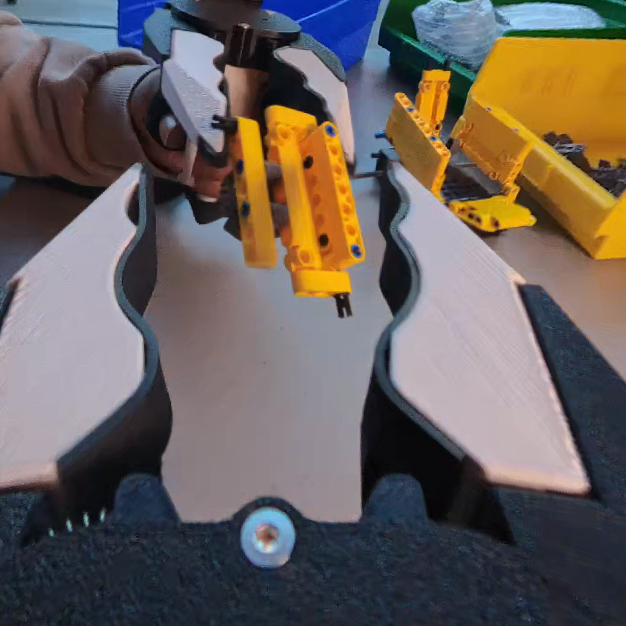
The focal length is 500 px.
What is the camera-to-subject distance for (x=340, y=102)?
8.01 inches

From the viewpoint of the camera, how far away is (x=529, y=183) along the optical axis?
0.433 meters

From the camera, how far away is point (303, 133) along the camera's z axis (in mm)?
179

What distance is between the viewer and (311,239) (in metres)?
0.171

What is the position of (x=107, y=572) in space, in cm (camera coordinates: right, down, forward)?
(-2.0, 2.4, 5.3)

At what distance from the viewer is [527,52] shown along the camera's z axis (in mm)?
443

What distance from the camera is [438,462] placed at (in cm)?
7.3

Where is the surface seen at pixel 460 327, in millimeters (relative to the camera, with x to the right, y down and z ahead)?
(24, 1, 86)

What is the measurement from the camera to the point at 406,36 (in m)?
0.582

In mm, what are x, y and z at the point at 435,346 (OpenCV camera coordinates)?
(19, 4, 83)

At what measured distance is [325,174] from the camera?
171 mm

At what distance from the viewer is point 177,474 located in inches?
9.14
